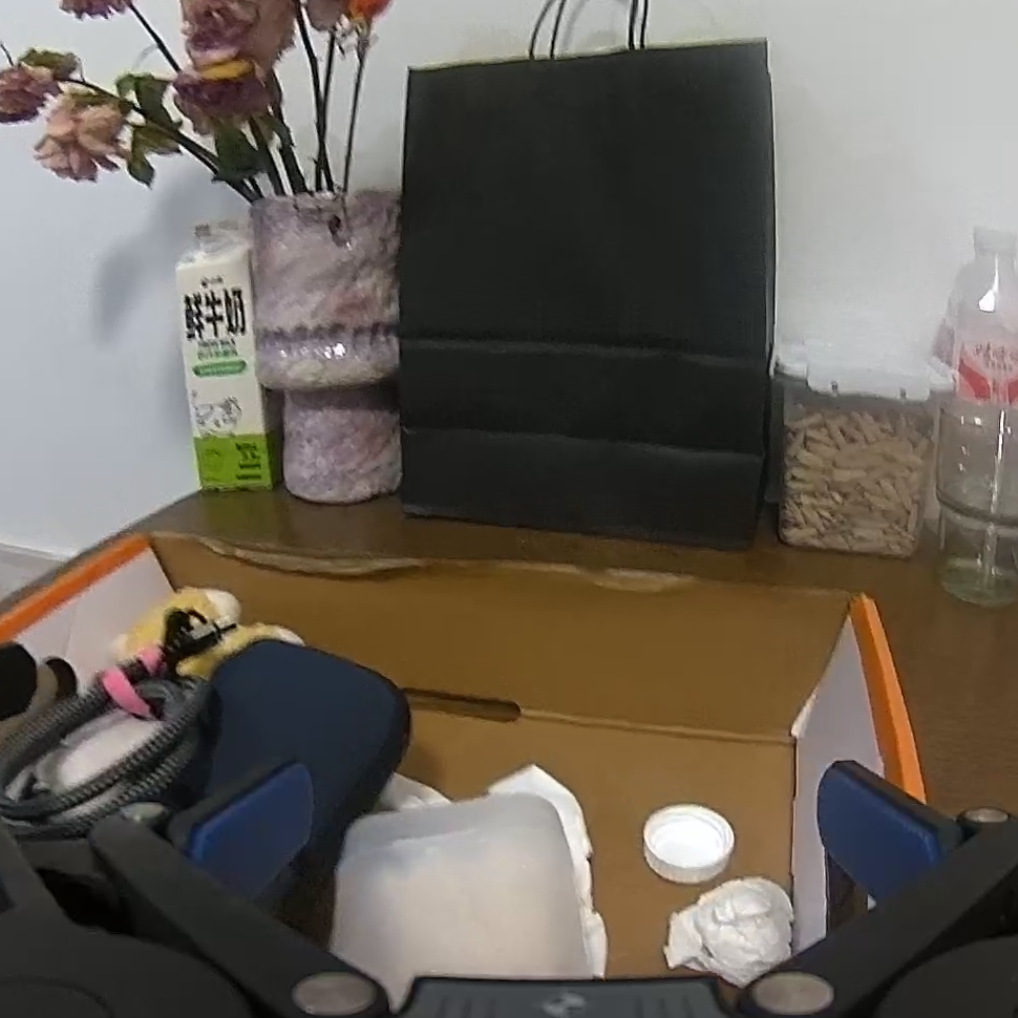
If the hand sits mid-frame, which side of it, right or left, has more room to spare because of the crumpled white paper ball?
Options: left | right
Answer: left
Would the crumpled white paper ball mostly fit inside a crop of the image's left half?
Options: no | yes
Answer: no
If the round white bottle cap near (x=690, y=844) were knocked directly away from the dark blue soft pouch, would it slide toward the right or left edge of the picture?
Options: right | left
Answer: right
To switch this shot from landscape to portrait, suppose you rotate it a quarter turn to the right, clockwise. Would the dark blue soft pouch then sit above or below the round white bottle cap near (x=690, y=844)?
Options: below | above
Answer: above
